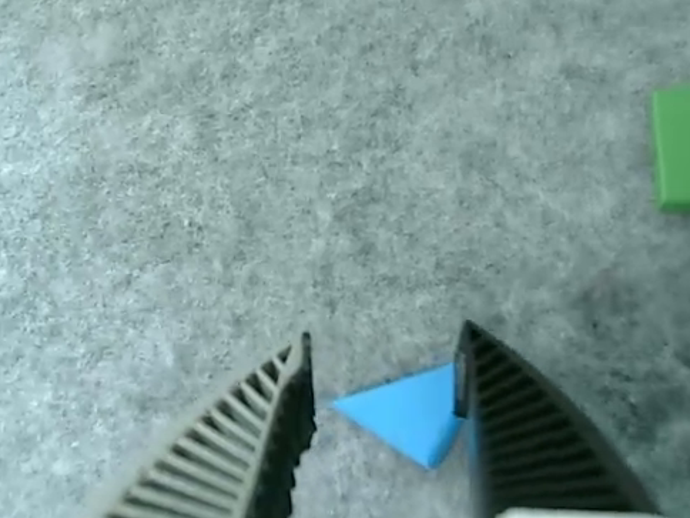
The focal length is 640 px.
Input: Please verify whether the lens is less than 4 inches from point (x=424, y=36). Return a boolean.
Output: False
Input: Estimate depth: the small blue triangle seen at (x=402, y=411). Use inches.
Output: About 7.0 inches.
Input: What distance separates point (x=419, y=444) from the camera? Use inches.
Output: About 6.8 inches.
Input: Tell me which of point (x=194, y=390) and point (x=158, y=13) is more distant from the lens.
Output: Point (x=158, y=13).
